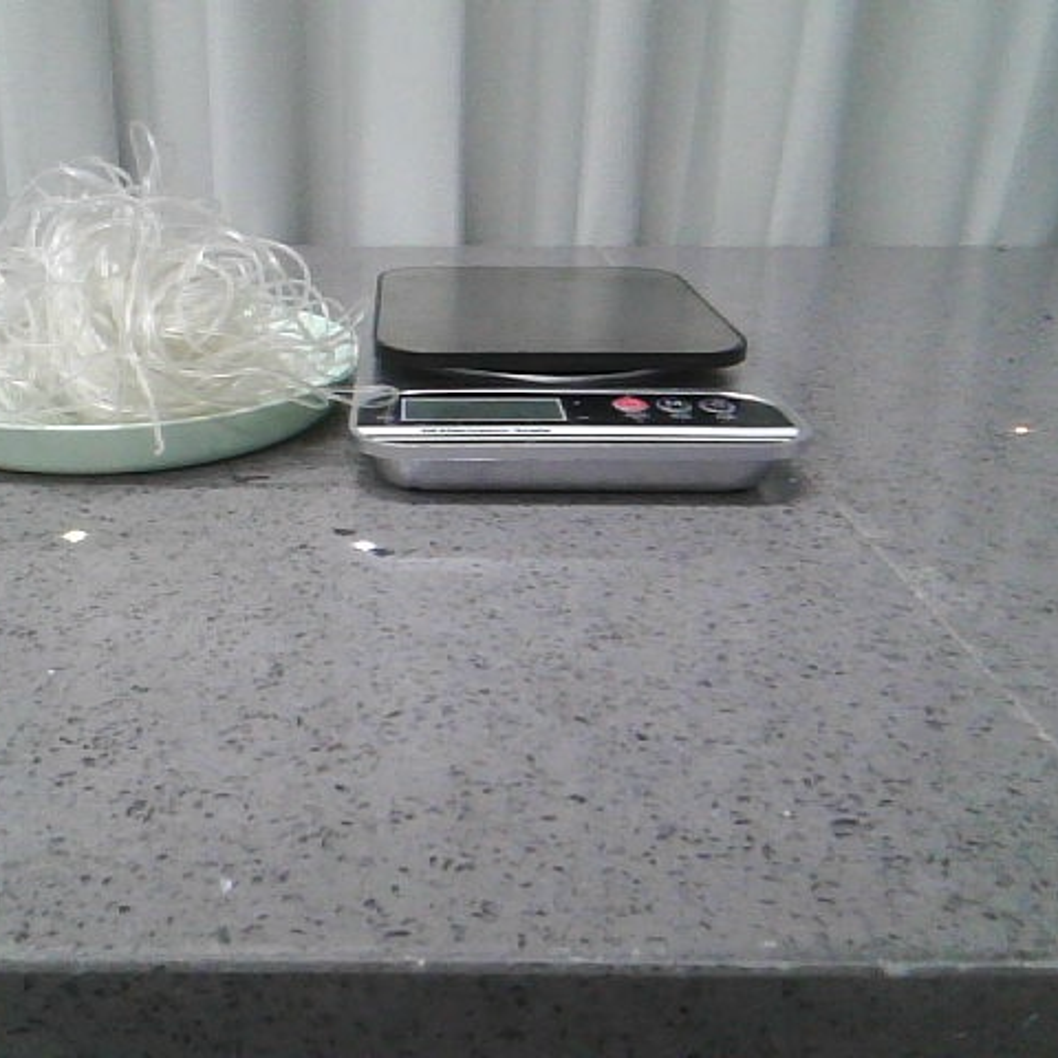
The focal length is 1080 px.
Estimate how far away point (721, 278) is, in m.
0.829
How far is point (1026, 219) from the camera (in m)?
0.755
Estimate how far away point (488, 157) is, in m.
0.814
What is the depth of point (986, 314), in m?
0.777
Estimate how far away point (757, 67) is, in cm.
77.8
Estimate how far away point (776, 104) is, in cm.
77.7
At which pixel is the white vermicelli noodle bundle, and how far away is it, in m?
(201, 309), 0.349 m
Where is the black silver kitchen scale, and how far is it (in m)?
(594, 378), 0.385 m
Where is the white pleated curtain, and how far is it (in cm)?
(404, 133), 74.3 cm
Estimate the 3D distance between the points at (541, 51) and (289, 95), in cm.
18.7
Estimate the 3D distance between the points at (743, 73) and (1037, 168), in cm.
20.9
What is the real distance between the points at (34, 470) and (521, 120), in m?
0.578
